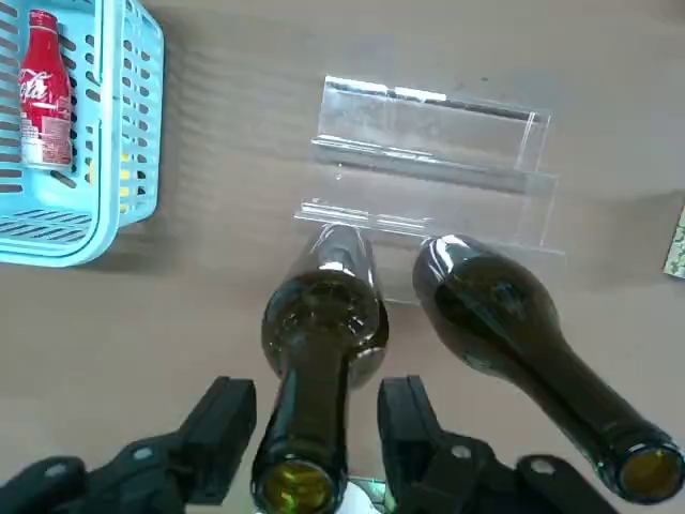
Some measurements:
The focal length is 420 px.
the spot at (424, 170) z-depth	55.8 centimetres
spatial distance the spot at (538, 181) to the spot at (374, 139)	23.1 centimetres
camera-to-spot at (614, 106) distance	54.2 centimetres
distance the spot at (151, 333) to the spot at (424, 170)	45.3 centimetres
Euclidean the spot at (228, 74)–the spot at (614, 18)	49.9 centimetres
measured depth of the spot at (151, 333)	60.1 centimetres
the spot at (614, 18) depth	52.2 centimetres
